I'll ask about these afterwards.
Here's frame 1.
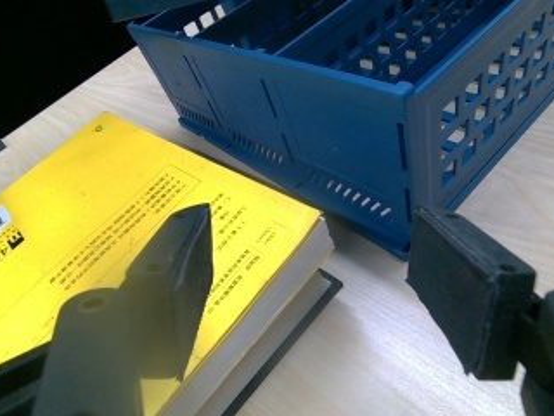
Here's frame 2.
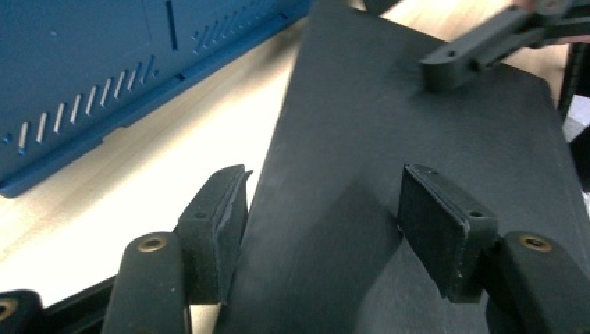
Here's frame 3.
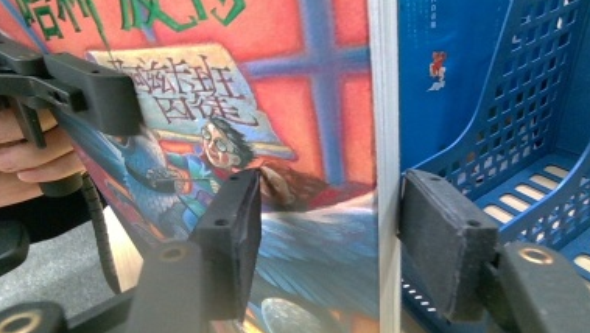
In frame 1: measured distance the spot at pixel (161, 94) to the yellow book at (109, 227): 25.4cm.
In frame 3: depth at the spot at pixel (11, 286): 145.0cm.
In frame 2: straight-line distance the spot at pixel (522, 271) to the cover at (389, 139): 7.4cm.
